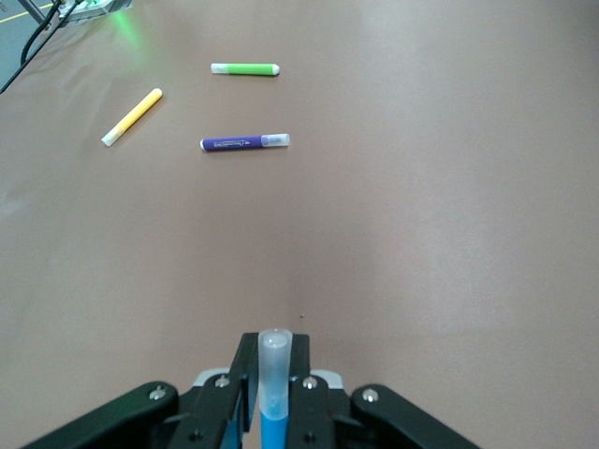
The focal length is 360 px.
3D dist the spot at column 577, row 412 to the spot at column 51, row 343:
501 millimeters
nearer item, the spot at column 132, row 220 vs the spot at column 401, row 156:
the spot at column 401, row 156
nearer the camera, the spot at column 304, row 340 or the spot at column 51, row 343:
the spot at column 304, row 340
